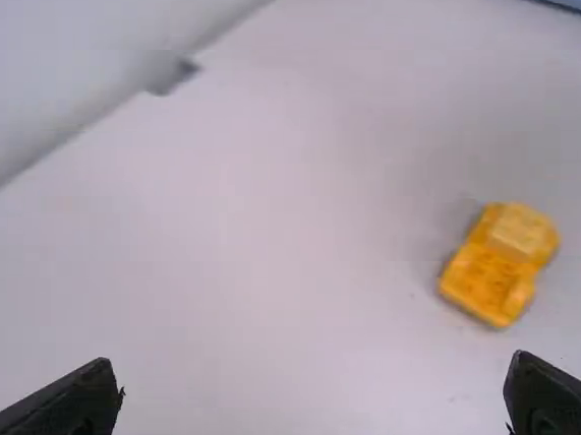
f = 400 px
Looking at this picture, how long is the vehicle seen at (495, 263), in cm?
9 centimeters
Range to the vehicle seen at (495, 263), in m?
0.29 meters
